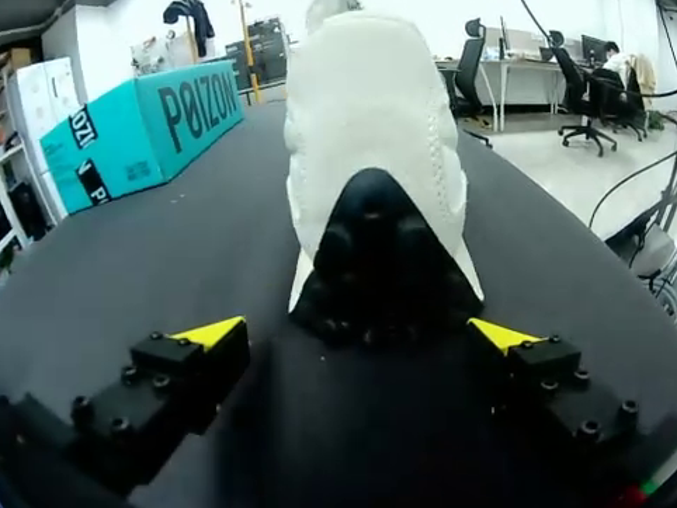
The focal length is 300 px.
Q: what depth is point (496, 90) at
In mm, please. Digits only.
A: 2508
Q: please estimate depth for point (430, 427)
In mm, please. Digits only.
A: 91
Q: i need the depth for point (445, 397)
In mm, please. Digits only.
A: 99
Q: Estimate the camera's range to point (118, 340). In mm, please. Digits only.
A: 143
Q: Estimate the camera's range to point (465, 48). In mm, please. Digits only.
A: 1760
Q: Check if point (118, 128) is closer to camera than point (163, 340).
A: Nope
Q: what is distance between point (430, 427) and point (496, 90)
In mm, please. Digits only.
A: 3448
